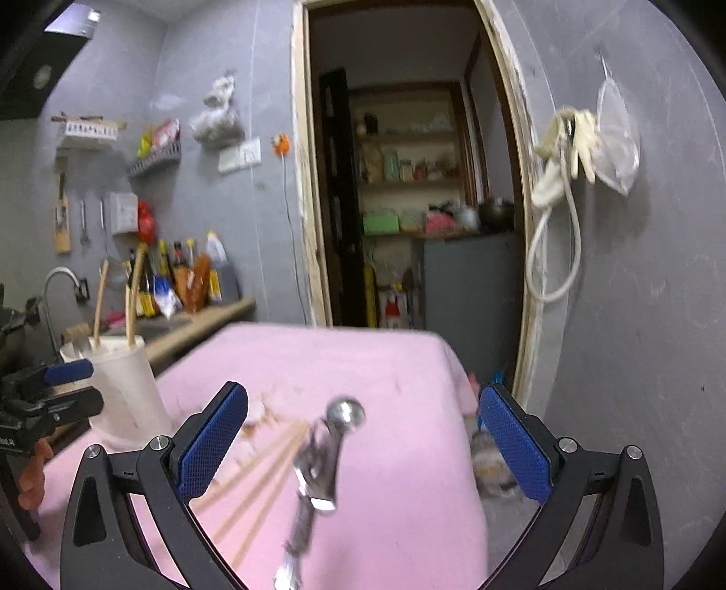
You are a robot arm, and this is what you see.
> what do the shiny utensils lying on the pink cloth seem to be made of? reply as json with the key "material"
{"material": "metal"}
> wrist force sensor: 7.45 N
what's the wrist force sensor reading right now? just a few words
it reads 7.45 N
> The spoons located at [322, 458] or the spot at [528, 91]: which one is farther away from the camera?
the spot at [528, 91]
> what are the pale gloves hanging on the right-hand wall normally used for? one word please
protection
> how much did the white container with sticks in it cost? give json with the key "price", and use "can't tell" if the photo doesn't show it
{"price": "can't tell"}
